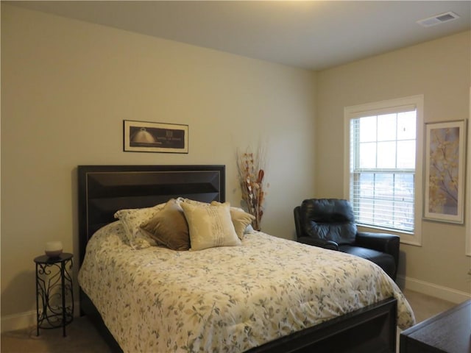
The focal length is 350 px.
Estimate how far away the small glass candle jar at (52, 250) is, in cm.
287.5
